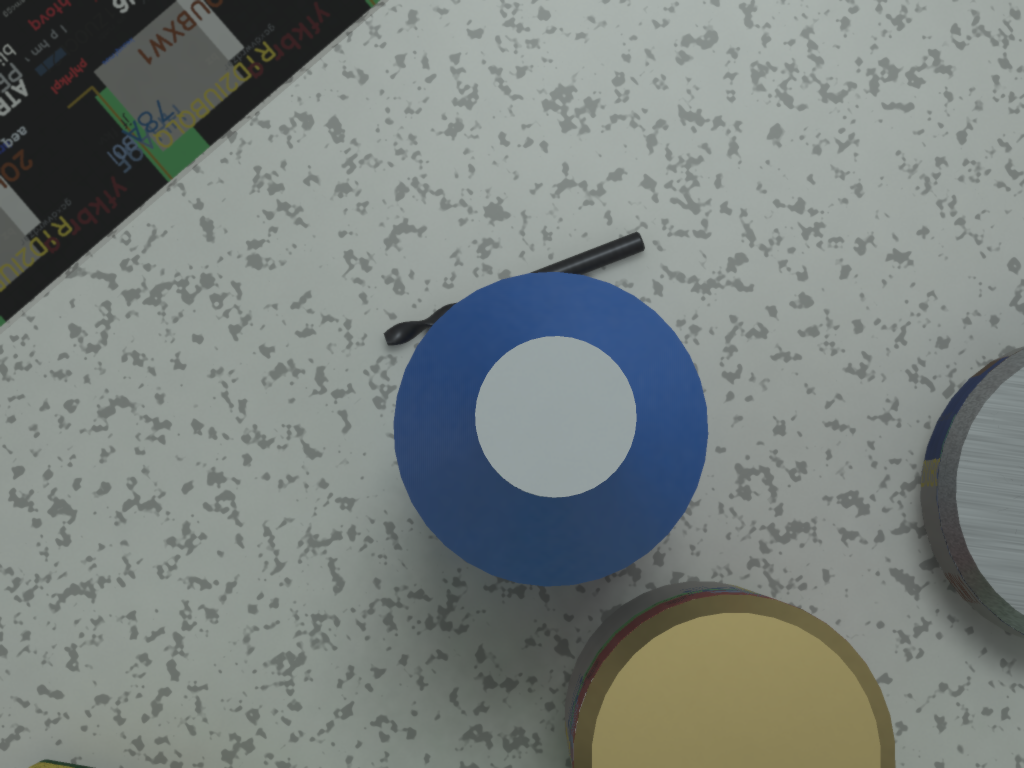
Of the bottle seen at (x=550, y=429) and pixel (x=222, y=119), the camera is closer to the bottle seen at (x=550, y=429).
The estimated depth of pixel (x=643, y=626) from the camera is 54.4 centimetres.
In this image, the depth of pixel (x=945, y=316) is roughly 65.5 centimetres.
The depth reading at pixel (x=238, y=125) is 65.9 centimetres.
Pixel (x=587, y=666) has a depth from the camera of 58.7 centimetres.
